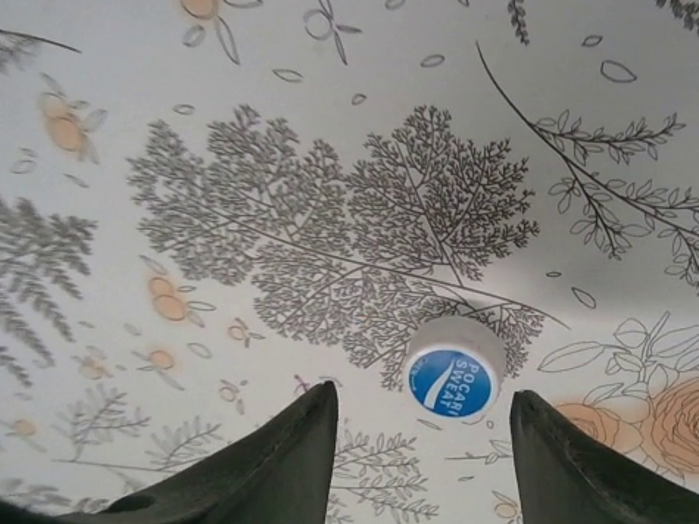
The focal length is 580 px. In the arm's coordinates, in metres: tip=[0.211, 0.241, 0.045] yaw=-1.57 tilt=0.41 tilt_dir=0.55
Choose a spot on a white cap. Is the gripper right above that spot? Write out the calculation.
White cap: at (455, 368)
Going straight down, the gripper lands at: (439, 357)
Gap right in the picture ≈ 0.005 m
Gap up in the picture ≈ -0.003 m
Picture right, in the arm's axes = (cos(yaw), sin(yaw)) = (cos(-1.57), sin(-1.57)) = (0.001, -1.000)
Picture up, in the arm's axes = (-sin(yaw), cos(yaw)) = (1.000, 0.001)
Move = gap right × picture right + gap up × picture up = 0.005 × (0.001, -1.000) + (-0.003) × (1.000, 0.001) = (-0.003, -0.005) m
Target = tip + move = (0.211, 0.241) + (-0.003, -0.005) = (0.208, 0.236) m
Length of the move = √((-0.003)² + (-0.005)²) = 0.006 m
Lined up (within 0.02 m)? 0.006 < 0.02, so yes
